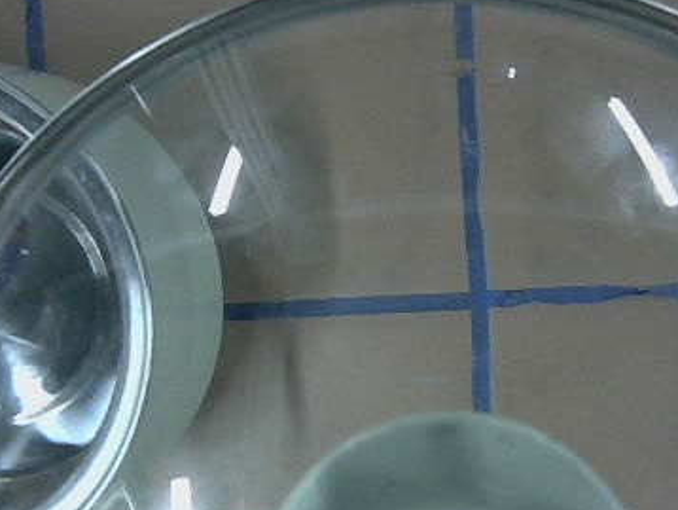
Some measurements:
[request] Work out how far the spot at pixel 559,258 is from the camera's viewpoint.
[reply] Around 48.0 centimetres.
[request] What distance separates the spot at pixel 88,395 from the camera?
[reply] 44.2 centimetres.
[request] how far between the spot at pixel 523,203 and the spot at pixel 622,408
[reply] Approximately 12.7 centimetres.
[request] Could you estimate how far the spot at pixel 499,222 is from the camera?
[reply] Around 48.3 centimetres.
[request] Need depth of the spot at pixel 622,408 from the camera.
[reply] Roughly 48.1 centimetres.
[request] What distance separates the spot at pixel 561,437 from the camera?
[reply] The depth is 48.6 centimetres.
